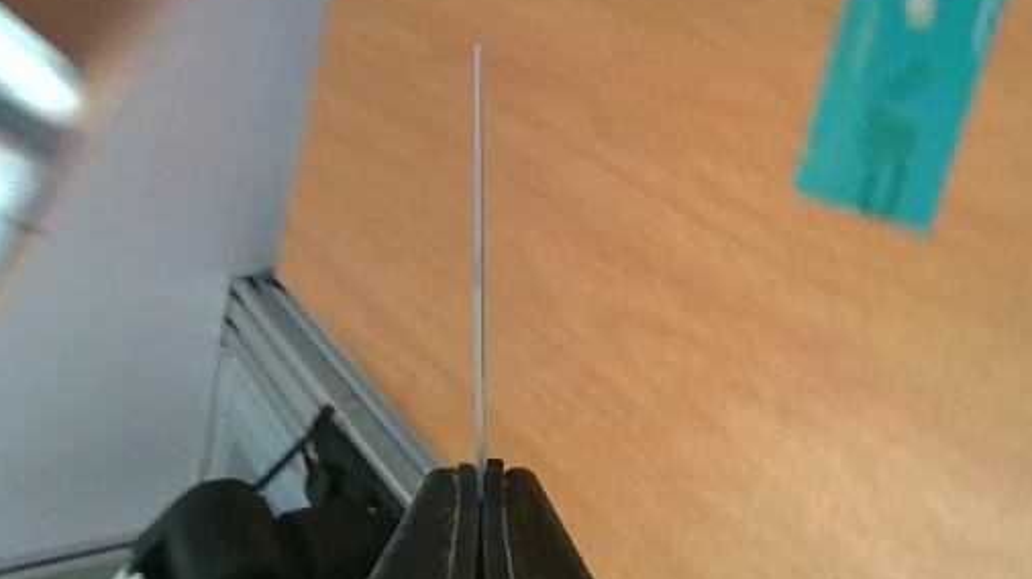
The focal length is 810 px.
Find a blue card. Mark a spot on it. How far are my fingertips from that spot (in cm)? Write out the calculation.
Where the fingertips would meet: at (480, 508), depth ≈ 9.5 cm
Blue card: at (914, 41), depth ≈ 27.5 cm
Forward = object depth - fingertip depth = 27.5 - 9.5 = 18.0 cm
Right of the fingertips ≈ 15.1 cm
Down from the fingertips ≈ -9.7 cm
Straight-line distance = sqrt(forward^2 + right^2 + down^2) = sqrt(18.0^2 + 15.1^2 + (-9.7)^2) = 25.4 cm
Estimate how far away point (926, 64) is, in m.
0.27
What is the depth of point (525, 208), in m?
0.44
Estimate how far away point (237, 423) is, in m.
0.74
